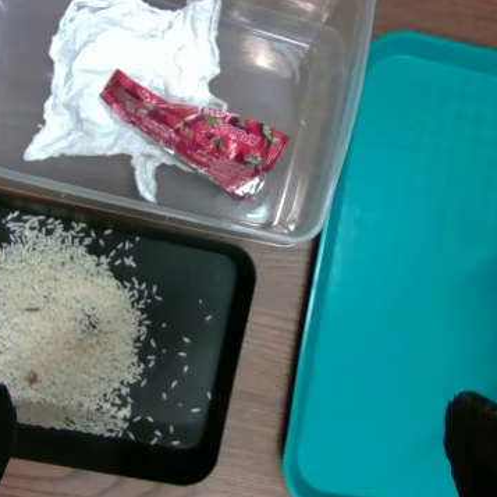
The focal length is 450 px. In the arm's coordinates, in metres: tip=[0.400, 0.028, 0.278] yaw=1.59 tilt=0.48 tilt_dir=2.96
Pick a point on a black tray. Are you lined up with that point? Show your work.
Black tray: pixel (201, 270)
Where the gripper would land: (195, 294)
Offset right in the picture ≈ 0.005 m
Offset up in the picture ≈ 0.019 m
Picture right, in the arm's axes = (cos(yaw), sin(yaw)) = (cos(1.59), sin(1.59)) = (-0.019, 1.000)
Picture up, in the arm's axes = (-sin(yaw), cos(yaw)) = (-1.000, -0.019)
Move = offset right × picture right + offset up × picture up = 0.005 × (-0.019, 1.000) + 0.019 × (-1.000, -0.019) = (-0.019, 0.005) m
Goal = tip + move = (0.400, 0.028) + (-0.019, 0.005) = (0.381, 0.033) m
Distance to move = √((-0.019)² + 0.005²) = 0.01965 m
Lined up (within 0.02 m)? 0.01965 < 0.02, so yes
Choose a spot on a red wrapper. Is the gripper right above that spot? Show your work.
Red wrapper: pixel (233, 148)
Where the gripper would land: (195, 294)
Offset right in the picture ≈ 0.026 m
Offset up in the picture ≈ 0.113 m
Picture right, in the arm's axes = (cos(yaw), sin(yaw)) = (cos(1.59), sin(1.59)) = (-0.019, 1.000)
Picture up, in the arm's axes = (-sin(yaw), cos(yaw)) = (-1.000, -0.019)
Move = offset right × picture right + offset up × picture up = 0.026 × (-0.019, 1.000) + 0.113 × (-1.000, -0.019) = (-0.113, 0.024) m
Goal = tip + move = (0.400, 0.028) + (-0.113, 0.024) = (0.287, 0.052) m
Distance to move = √((-0.113)² + 0.024²) = 0.116 m
Lined up (within 0.02 m)? 0.116 ≥ 0.02, so no
